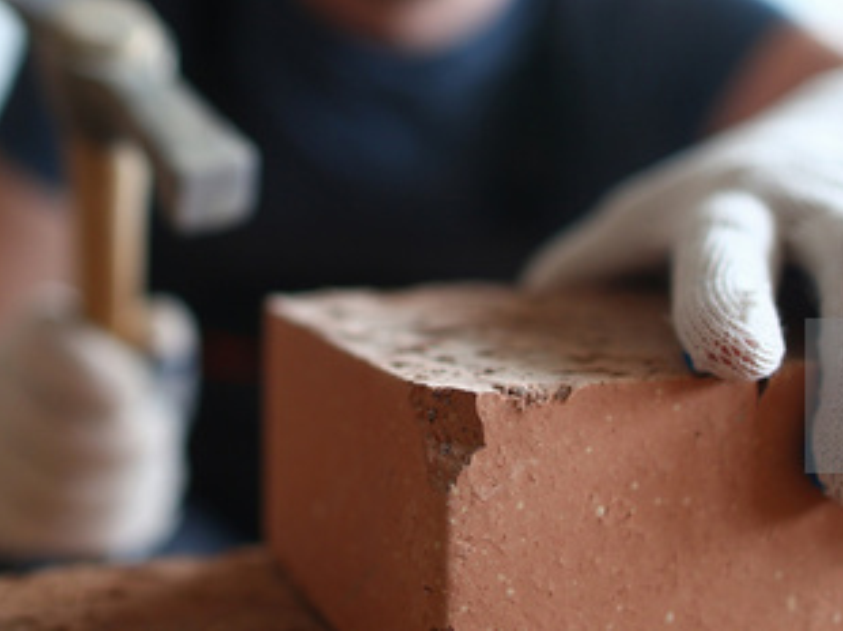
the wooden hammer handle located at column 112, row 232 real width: 3 cm
